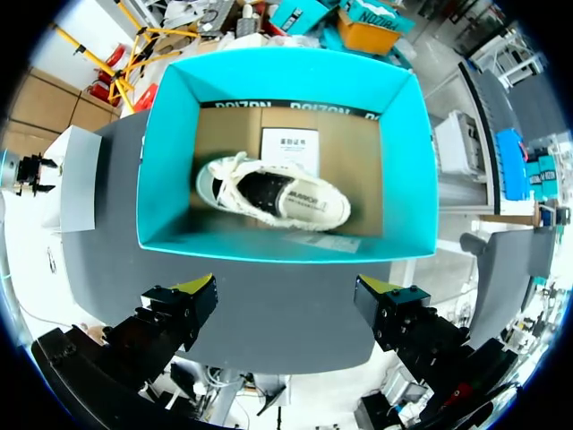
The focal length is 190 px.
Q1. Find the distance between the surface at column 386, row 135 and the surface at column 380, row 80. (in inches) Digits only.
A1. 4.7

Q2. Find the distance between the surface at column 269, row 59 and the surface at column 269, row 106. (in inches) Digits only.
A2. 4.7

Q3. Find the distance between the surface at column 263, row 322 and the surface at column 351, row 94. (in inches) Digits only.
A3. 18.8

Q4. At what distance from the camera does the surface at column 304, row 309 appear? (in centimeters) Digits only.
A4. 35.1

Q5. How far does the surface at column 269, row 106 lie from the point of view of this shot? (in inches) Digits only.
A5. 13.0

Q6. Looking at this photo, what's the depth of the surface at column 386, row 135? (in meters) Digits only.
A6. 0.319

